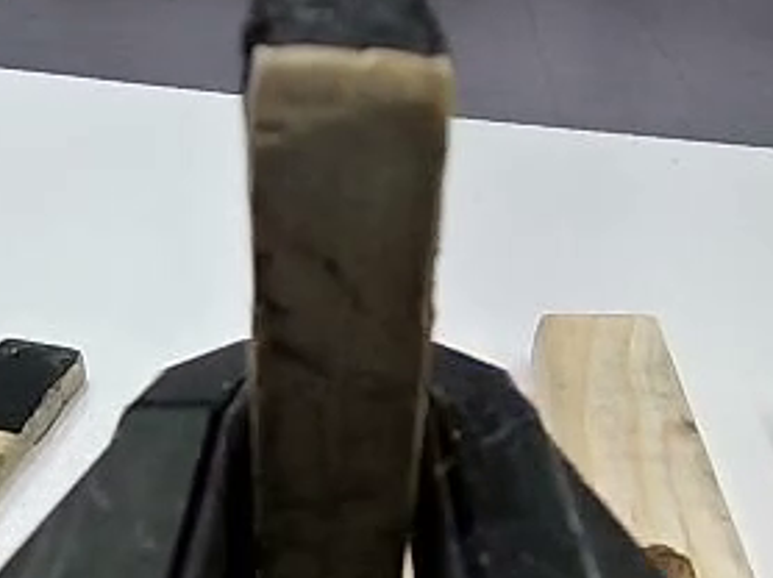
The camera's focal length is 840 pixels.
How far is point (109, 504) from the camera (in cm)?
6.6
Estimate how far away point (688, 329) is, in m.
0.290
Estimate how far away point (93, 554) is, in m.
0.062
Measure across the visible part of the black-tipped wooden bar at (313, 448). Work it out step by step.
True size ≈ 1.3 cm
Edge pixels: (254, 448), (421, 448)
Size in the image = 421 − 254 = 167 px
